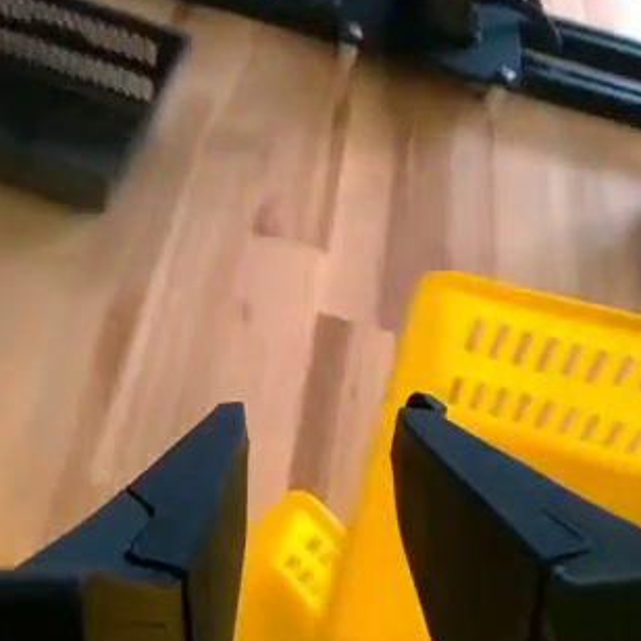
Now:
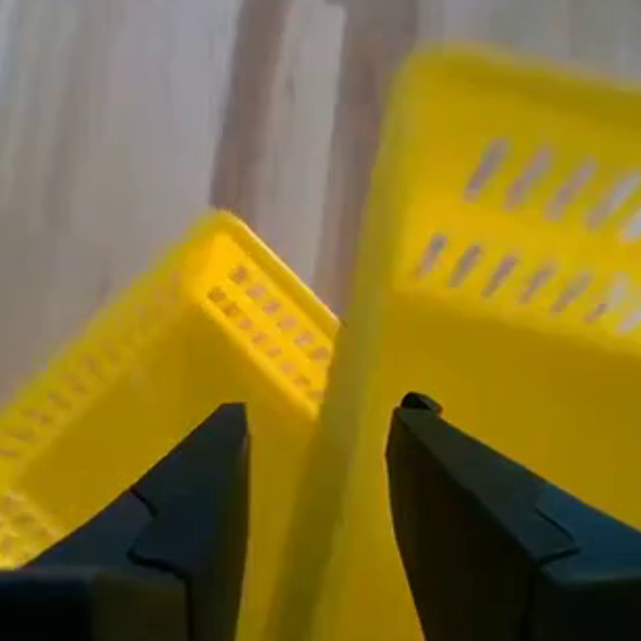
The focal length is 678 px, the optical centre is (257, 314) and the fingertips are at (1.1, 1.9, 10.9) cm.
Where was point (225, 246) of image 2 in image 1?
[303, 520]
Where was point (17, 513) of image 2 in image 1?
out of view
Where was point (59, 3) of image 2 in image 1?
[182, 331]
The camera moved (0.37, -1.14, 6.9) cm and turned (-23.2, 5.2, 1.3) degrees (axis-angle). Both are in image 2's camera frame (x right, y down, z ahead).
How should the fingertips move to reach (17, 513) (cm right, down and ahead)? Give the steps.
Same point in image 1: out of view, so can't triangulate
Depth by eye ≈ 20.9 cm
Right of the camera = (x - centre x) · depth / focal length = (17 - 257) · 20.9 / 678 = -7.4 cm
Down from the camera = (y - centre y) · depth / focal length = (513 - 314) · 20.9 / 678 = 6.1 cm
Offset = (right, down, depth) - fingertips = (-7.4, 6.1, 20.9) - (1.1, 1.9, 10.9) = (-8.5, 4.2, 10.0) cm
Is that point where the fingertips would close? no
